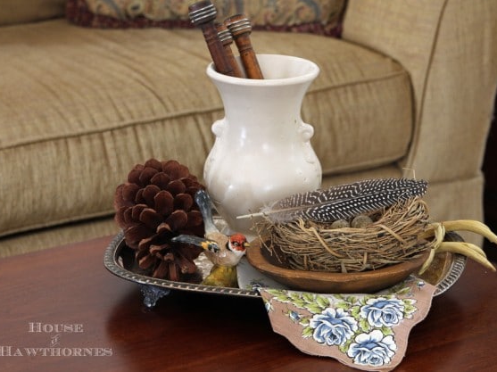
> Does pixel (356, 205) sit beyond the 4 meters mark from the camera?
no
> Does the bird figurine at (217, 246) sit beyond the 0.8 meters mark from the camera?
yes
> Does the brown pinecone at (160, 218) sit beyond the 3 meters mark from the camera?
no
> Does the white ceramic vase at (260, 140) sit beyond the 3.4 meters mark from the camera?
no
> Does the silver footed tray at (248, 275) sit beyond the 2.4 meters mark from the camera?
no
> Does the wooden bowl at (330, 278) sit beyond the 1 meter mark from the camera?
yes
